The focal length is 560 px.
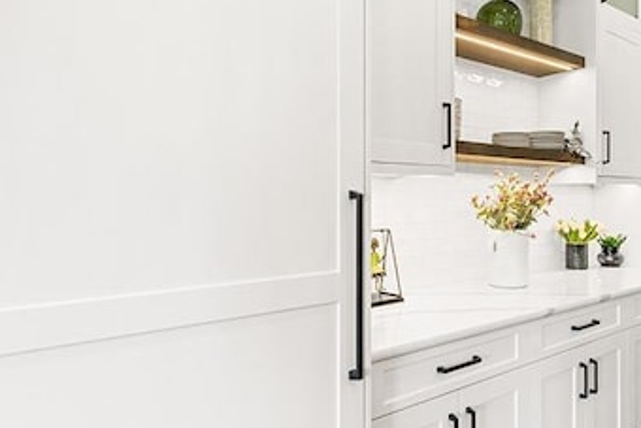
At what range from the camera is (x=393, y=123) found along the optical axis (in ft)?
5.74

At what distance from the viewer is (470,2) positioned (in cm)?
255

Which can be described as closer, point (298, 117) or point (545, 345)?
point (298, 117)

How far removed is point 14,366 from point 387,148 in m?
1.11

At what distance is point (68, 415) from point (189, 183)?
17.3 inches

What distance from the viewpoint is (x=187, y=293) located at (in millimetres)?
1131

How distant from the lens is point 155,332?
1.11 m

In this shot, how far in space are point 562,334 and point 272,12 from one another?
5.17 ft

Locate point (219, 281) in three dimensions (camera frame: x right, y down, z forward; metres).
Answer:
(-0.19, 0.13, 1.17)

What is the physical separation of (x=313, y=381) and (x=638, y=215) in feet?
8.23

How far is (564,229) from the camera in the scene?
289 centimetres

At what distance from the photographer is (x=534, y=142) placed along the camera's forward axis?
2525 mm

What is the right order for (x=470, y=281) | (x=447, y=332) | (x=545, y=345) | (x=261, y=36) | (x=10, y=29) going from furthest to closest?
(x=470, y=281) > (x=545, y=345) > (x=447, y=332) > (x=261, y=36) > (x=10, y=29)

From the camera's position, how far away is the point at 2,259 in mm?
985

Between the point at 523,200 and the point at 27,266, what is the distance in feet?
6.20

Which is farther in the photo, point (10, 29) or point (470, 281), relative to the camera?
point (470, 281)

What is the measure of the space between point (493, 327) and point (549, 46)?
1.41m

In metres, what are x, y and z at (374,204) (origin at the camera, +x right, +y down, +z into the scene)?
(0.23, -0.04, 2.23)

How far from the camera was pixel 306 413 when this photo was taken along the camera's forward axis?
4.22ft

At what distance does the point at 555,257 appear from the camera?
294cm

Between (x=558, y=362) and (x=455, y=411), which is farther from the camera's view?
(x=558, y=362)

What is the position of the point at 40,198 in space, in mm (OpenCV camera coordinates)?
(-445, -28, 1011)

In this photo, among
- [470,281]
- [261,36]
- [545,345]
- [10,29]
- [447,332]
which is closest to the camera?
[10,29]
